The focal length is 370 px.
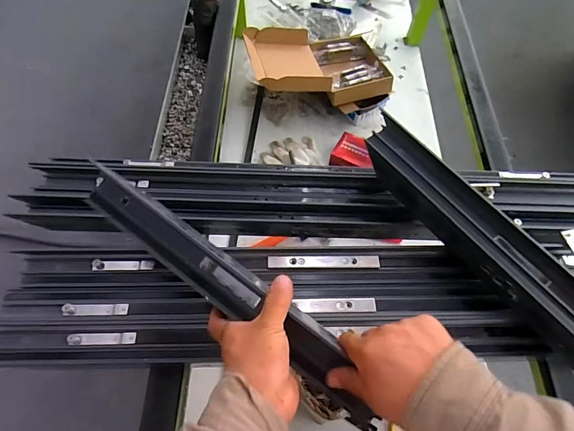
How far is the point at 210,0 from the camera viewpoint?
0.855m

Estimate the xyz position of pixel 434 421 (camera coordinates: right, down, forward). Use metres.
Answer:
(0.116, 0.161, 0.291)

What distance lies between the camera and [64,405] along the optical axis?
1.239m

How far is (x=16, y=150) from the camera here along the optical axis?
6.938ft

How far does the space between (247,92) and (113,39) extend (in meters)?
1.727

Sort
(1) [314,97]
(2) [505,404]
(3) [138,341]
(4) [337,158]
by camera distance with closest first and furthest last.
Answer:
(2) [505,404], (3) [138,341], (4) [337,158], (1) [314,97]

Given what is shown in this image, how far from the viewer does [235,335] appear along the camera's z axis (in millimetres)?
352

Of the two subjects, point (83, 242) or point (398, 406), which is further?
point (83, 242)

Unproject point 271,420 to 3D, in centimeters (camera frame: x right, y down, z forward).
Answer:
(-1.3, 17.0, 30.9)

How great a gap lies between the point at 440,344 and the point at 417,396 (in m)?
0.052

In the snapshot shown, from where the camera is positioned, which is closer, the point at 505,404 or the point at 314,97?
the point at 505,404

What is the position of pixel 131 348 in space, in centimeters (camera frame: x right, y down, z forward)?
(-20.8, 17.8, 49.8)

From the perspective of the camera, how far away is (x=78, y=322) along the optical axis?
498 mm

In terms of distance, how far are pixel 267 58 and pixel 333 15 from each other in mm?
312

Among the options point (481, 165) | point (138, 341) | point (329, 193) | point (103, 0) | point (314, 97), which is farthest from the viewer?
point (103, 0)

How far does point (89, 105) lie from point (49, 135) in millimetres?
292

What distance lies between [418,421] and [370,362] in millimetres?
56

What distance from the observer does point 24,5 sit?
2.063 meters

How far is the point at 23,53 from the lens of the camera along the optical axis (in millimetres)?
2100

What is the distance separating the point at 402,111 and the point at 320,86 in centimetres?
29.3

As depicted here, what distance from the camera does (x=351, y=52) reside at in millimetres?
1082

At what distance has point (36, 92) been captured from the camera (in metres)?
2.157
